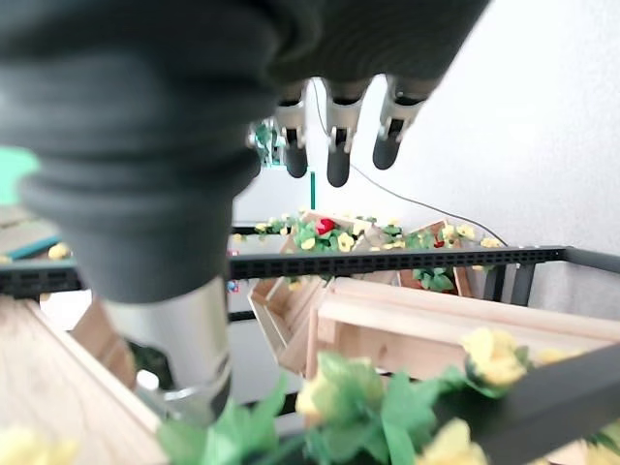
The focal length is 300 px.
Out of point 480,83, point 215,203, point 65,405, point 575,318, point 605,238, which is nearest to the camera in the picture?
point 215,203

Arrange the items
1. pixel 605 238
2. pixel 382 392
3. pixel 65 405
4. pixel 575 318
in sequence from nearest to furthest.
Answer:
pixel 382 392, pixel 65 405, pixel 575 318, pixel 605 238

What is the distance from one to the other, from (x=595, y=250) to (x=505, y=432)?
2.815 feet

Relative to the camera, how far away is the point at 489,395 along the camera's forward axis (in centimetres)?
14.3

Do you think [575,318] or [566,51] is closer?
[575,318]

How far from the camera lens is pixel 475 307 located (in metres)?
0.396

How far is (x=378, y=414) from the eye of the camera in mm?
113

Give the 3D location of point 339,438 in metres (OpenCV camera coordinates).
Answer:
(0.015, 0.066, 0.107)

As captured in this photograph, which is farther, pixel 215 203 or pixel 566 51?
pixel 566 51

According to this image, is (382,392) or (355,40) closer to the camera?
(355,40)

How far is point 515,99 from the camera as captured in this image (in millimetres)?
858

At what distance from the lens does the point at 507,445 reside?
0.128m

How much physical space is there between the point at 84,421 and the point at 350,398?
0.153m

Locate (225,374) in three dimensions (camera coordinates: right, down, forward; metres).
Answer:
(-0.020, 0.036, 0.087)

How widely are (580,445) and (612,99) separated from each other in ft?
2.720

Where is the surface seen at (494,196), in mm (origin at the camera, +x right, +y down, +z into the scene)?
(611, -158, 944)

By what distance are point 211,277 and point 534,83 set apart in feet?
3.535

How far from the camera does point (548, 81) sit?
77.5cm

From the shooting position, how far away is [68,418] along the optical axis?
0.559ft

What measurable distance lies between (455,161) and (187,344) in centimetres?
119.8

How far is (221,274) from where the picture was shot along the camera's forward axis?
0.073 m

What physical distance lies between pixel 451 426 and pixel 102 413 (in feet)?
0.606

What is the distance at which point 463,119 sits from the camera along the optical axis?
1.028m
